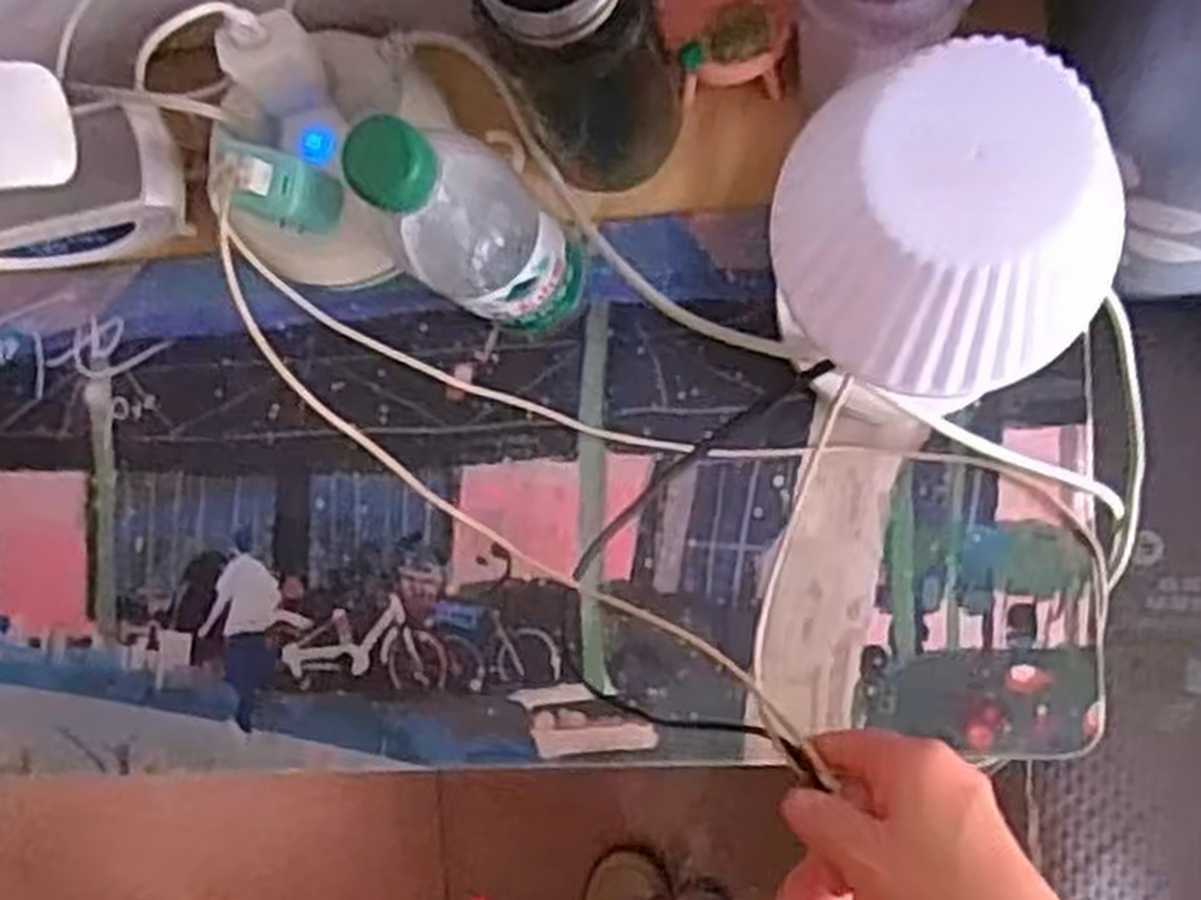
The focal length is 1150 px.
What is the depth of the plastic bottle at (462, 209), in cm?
52.4
